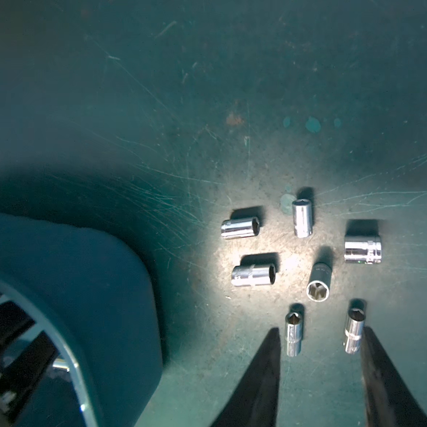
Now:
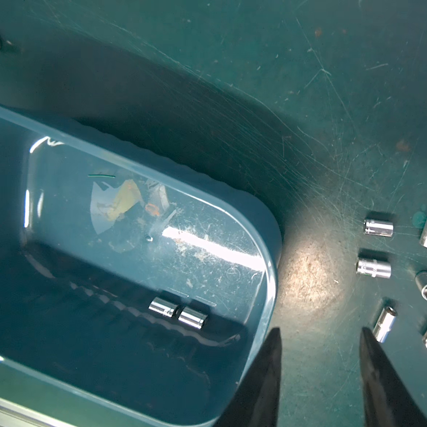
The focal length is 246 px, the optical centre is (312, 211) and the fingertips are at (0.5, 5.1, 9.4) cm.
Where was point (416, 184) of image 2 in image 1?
[268, 162]
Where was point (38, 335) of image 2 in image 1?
out of view
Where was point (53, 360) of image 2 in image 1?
out of view
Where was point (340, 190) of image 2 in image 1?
[189, 195]
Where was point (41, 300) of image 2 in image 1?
out of view
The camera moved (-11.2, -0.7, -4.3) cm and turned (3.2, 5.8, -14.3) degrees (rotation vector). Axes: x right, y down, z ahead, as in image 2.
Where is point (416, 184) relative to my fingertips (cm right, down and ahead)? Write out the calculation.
Same point in image 1: (268, 162)
Lens distortion: small
Without the rotation = (268, 162) rotated by (-3.2, -5.8, 14.3) degrees = (255, 163)
Disparity in x = 255 - 416 = -161 px
Pixels from centre = 255 - 312 = -57 px
Depth = (focal length * move right - pixels from centre * move ahead) / disparity = (246 * (-11.2) - (-57) * (-4.3)) / (-161) = (-2755.2 - 245.1) / (-161) = -3000.3 / (-161) = 18.6 cm
Right of the camera ≈ 7.8 cm
Down from the camera ≈ -1.9 cm
From the fingertips = (right, down, depth) - fingertips = (7.8, -1.9, 18.6) - (0.5, 5.1, 9.4) = (7.3, -7.0, 9.2) cm
Would the fingertips close on that exact spot? no
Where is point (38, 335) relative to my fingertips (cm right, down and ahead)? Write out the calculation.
Same point in image 1: out of view, so can't triangulate
Depth ≈ 18.5 cm
Right of the camera ≈ -20.7 cm
Down from the camera ≈ 8.7 cm
From the fingertips = (right, down, depth) - fingertips = (-20.7, 8.7, 18.5) - (0.5, 5.1, 9.4) = (-21.2, 3.6, 9.1) cm
Would the fingertips close on that exact spot? no
